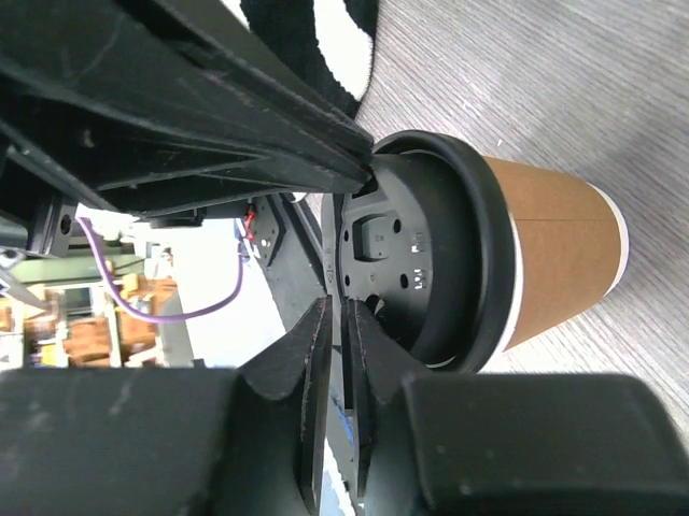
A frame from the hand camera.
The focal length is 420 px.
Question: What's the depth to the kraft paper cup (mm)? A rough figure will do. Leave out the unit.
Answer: 137

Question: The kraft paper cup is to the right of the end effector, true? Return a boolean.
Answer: true

